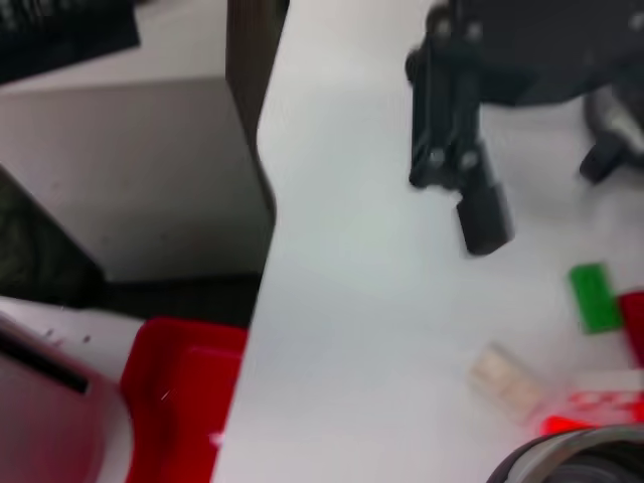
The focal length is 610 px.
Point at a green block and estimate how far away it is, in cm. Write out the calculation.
Position in the image: (589, 279)
Edges: (587, 265), (604, 331)
Apparent size = sqrt((604 - 587)^2 + (331 - 265)^2) = 68 px
True size ≈ 3.3 cm
Distance = focal length * true size / apparent size = 610 * 3.3 / 68 = 29.6 cm
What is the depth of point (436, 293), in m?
0.31
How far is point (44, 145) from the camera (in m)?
0.74
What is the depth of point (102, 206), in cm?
87.0
